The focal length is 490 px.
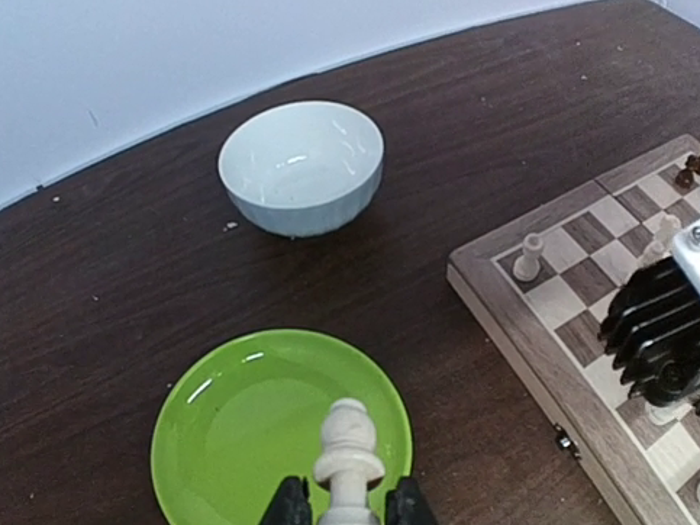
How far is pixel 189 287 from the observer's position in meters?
0.35

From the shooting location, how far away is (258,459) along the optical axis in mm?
264

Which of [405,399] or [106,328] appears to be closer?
[405,399]

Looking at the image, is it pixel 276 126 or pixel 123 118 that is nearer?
pixel 276 126

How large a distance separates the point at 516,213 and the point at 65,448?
375mm

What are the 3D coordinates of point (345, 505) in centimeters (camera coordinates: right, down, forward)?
(-0.1, 4.5, 8.4)

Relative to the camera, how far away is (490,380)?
288 mm

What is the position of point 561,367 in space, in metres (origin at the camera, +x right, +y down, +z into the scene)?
(0.123, 0.062, 0.262)

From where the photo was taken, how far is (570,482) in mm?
243

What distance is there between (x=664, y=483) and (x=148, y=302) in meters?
0.36

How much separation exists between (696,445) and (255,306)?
0.983 ft

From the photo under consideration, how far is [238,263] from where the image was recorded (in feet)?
1.20

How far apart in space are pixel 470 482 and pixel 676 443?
0.399ft

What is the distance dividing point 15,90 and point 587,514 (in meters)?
0.59

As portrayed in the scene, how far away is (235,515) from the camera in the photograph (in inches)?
9.57

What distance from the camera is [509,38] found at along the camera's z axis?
0.55 meters

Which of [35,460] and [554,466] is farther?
[35,460]

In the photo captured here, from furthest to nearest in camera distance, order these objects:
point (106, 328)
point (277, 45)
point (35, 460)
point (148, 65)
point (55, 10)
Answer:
point (277, 45), point (148, 65), point (55, 10), point (106, 328), point (35, 460)

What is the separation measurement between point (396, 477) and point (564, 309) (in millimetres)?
144

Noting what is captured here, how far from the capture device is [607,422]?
0.24 meters

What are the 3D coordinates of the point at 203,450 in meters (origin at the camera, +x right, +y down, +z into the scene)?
(-0.087, 0.112, 0.268)

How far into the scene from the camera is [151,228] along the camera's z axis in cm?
39.7

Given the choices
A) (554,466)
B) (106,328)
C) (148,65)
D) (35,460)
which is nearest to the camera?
(554,466)
